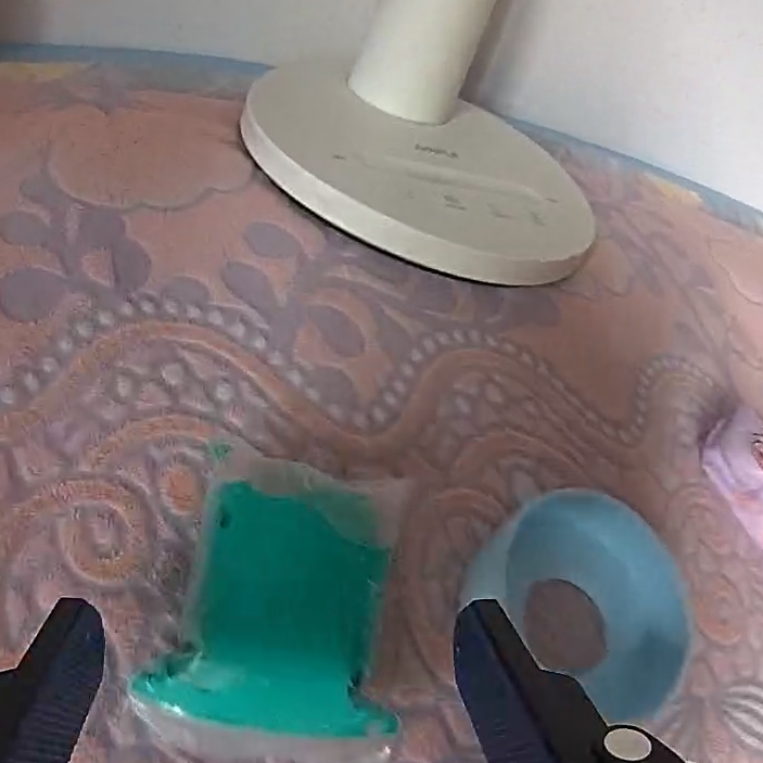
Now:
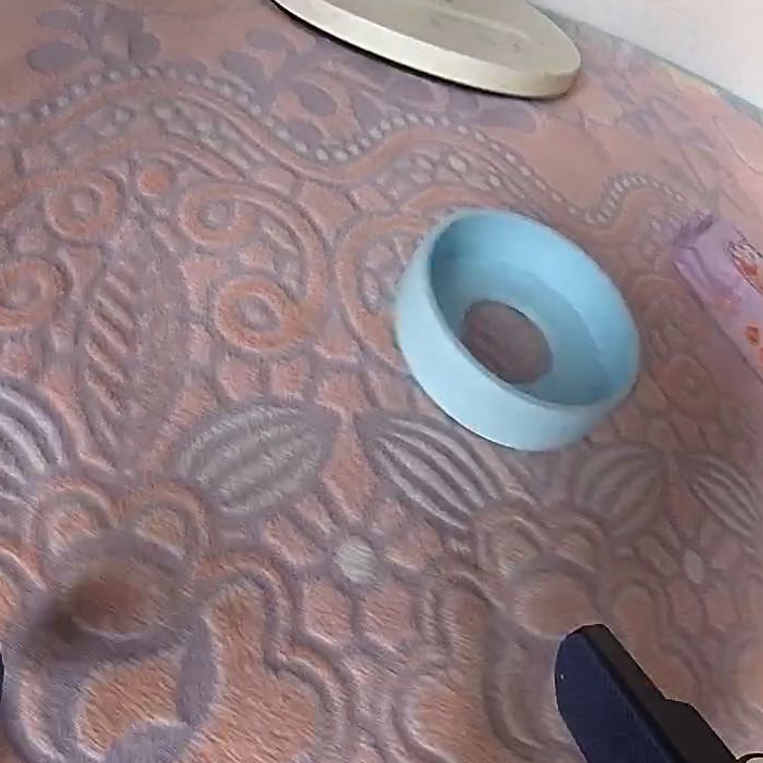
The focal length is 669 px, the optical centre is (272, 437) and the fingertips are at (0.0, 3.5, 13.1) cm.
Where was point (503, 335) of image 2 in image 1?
[560, 618]
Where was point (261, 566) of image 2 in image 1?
out of view
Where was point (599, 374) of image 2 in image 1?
[651, 640]
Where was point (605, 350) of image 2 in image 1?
[657, 622]
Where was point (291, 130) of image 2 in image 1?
[320, 387]
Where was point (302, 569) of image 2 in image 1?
out of view
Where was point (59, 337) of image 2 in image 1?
[118, 729]
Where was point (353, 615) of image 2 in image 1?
out of view
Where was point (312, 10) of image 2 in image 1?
[317, 196]
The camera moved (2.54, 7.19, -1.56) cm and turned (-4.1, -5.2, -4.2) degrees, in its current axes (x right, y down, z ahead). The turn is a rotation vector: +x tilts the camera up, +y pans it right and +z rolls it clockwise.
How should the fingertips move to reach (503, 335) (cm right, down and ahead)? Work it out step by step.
Same point in image 1: (560, 618)
Lens distortion: too large to triangulate
Estimated depth: about 17.5 cm
Right of the camera: about 6.4 cm
Down from the camera: about -2.8 cm
Offset = (right, down, depth) - fingertips = (6.4, -2.8, 17.5) - (0.0, 3.5, 13.1) = (6.4, -6.3, 4.4) cm
Between the fingers? no
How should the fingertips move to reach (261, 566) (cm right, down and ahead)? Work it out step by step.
Same point in image 1: out of view, so can't triangulate
Estimated depth: about 13.3 cm
Right of the camera = (x - centre x) * depth / focal length = (261 - 272) * 13.3 / 669 = -0.2 cm
Down from the camera = (y - centre y) * depth / focal length = (566 - 437) * 13.3 / 669 = 2.6 cm
Offset = (right, down, depth) - fingertips = (-0.2, 2.6, 13.3) - (0.0, 3.5, 13.1) = (-0.2, -0.9, 0.2) cm
Between the fingers? yes
